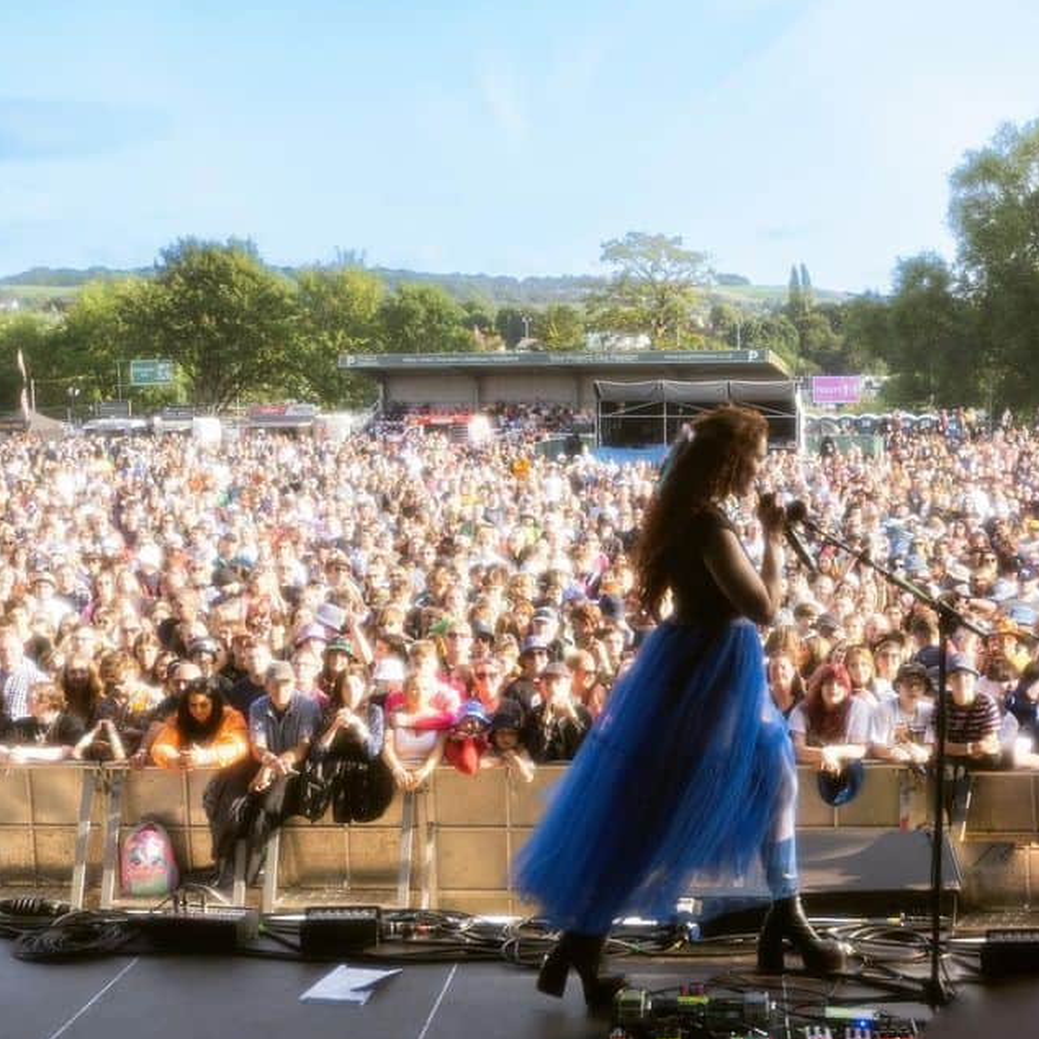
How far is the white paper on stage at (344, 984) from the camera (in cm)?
344.3
